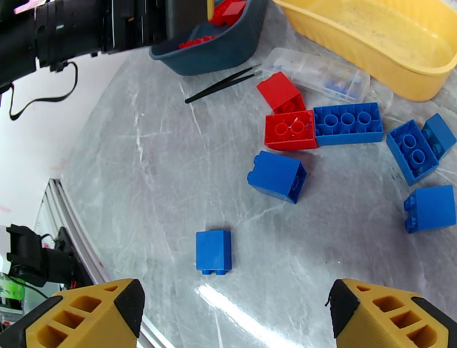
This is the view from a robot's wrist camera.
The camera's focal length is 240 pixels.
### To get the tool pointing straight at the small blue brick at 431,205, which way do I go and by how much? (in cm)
It needs 14.5 cm to the right and 0.4 cm up.

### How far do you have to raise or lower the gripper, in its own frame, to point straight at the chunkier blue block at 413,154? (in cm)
For the arm to point straight at the chunkier blue block at 413,154, its up/down shift in the gripper's own frame is 2.9 cm up.

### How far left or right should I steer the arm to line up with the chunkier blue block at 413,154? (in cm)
Something like 14.6 cm to the right.

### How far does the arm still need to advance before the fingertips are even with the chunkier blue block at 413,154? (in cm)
I'd say 8.9 cm.

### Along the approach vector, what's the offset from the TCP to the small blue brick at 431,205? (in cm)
4.9 cm or so.

